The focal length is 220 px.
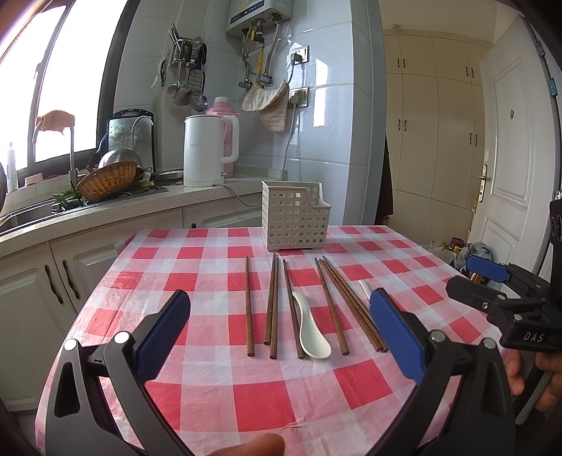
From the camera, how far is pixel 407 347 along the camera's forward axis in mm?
69

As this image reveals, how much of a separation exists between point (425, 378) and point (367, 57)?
104.1 cm

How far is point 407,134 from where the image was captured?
193.5 cm

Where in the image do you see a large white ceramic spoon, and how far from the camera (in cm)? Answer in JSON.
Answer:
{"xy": [307, 328], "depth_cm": 26.4}

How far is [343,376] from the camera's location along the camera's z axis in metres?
0.20

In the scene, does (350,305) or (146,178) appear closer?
(350,305)

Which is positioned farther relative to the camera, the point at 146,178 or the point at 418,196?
the point at 418,196

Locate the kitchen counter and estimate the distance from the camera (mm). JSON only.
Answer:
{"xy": [105, 218], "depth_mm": 439}

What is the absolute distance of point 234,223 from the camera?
2.703ft

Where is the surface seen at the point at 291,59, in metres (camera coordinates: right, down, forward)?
(0.049, -0.723, 0.704)

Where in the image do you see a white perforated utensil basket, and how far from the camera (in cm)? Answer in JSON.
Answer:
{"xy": [293, 218], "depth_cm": 47.2}

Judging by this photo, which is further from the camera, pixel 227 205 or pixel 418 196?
pixel 418 196

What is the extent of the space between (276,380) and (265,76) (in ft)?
3.54

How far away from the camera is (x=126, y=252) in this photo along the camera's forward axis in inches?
16.59

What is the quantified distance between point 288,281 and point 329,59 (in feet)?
2.68

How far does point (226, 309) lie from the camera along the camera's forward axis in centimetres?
30.1

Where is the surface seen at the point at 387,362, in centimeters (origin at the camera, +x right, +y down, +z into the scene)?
(13.6, 16.6, 21.1)

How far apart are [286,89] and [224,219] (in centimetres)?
57.9

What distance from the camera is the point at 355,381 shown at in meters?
0.19

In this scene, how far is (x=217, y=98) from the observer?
80.1 cm
